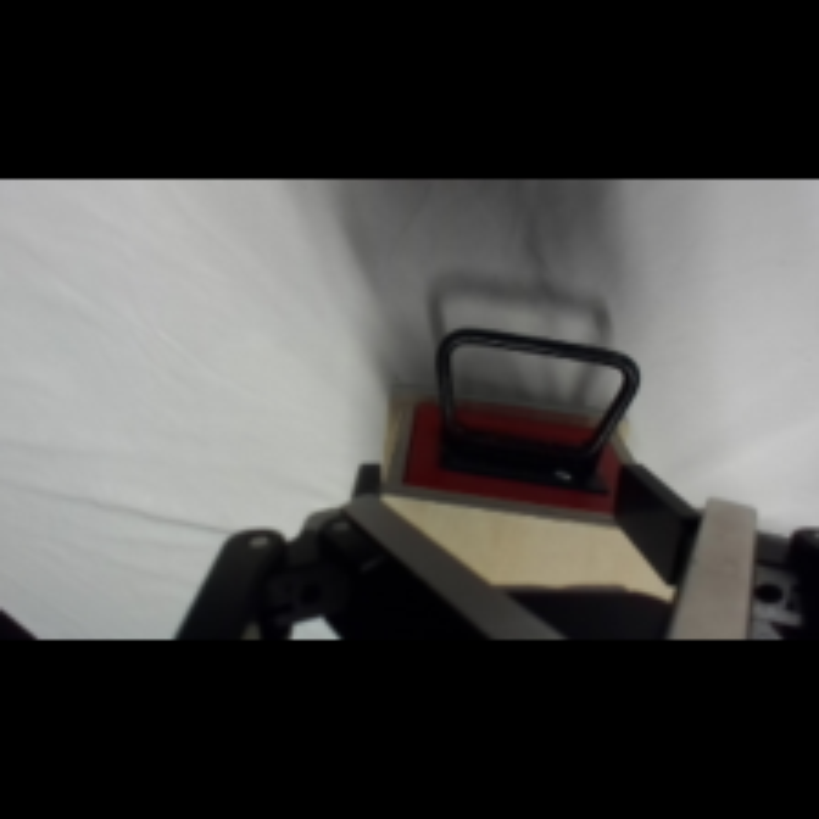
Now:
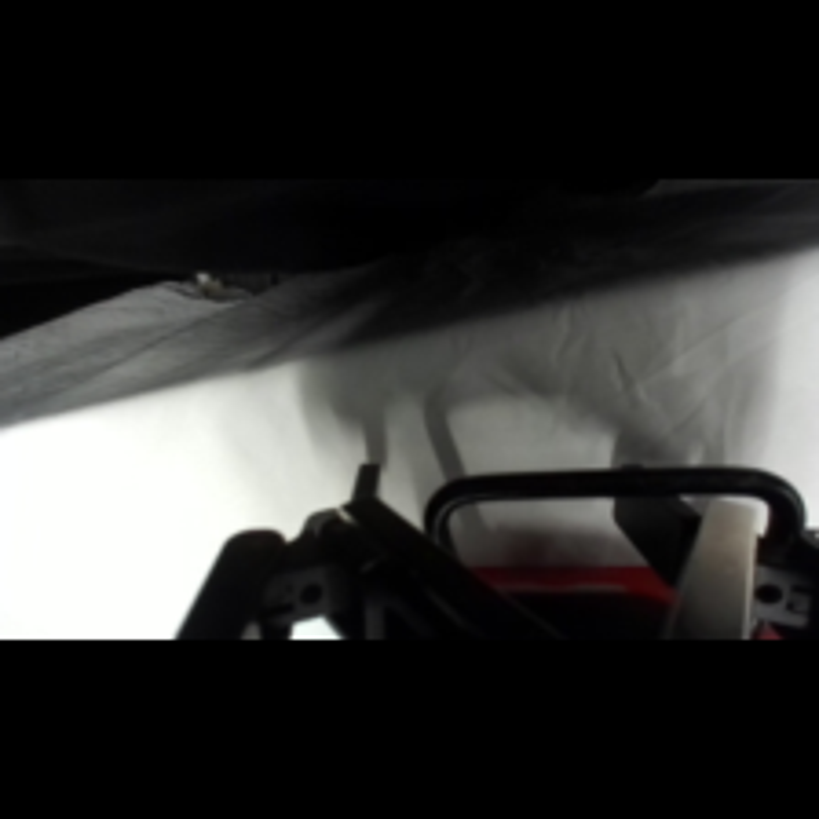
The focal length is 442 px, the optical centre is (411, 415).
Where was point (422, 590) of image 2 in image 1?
on the gripper
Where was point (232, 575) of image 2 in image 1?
on the gripper
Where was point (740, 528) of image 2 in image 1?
on the gripper
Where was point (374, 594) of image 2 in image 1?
on the gripper
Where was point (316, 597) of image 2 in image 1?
on the gripper
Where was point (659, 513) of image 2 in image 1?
on the gripper
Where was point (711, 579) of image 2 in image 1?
on the gripper
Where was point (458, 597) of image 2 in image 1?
on the gripper
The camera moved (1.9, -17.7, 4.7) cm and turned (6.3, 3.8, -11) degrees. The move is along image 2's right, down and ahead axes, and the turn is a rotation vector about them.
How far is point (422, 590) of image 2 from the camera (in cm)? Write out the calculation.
Same point in image 1: it moves with the camera, so can't triangulate
Depth by eye ≈ 8.1 cm
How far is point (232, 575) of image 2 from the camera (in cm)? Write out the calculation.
Same point in image 1: it moves with the camera, so can't triangulate
Depth by eye ≈ 8.9 cm
